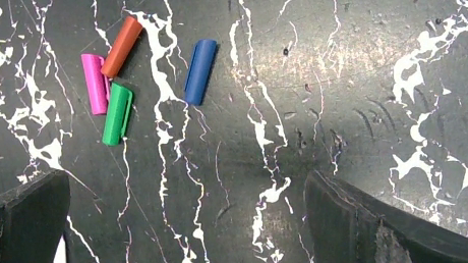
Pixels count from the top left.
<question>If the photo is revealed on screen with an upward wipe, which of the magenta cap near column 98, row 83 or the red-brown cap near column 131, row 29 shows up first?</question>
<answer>the magenta cap</answer>
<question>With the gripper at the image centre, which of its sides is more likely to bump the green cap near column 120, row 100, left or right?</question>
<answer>left</answer>
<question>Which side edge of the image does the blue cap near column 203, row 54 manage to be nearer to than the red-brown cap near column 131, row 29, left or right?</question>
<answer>right</answer>
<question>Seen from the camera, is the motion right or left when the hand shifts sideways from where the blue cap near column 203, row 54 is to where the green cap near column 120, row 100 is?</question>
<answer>left</answer>
